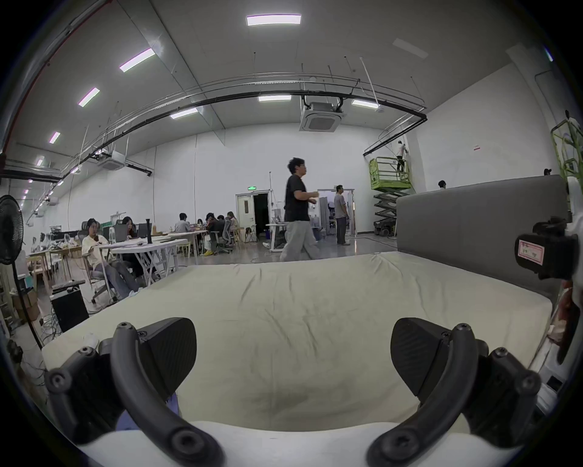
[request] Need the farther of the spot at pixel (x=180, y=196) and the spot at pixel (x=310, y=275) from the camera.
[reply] spot at pixel (x=180, y=196)
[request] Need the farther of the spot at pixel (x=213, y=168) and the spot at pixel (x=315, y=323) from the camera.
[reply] spot at pixel (x=213, y=168)
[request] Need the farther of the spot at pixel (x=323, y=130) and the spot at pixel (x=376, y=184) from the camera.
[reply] spot at pixel (x=376, y=184)
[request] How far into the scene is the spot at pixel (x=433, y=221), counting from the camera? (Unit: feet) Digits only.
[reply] 3.2
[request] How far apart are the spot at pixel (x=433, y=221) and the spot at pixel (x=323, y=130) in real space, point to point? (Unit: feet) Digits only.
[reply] 14.1
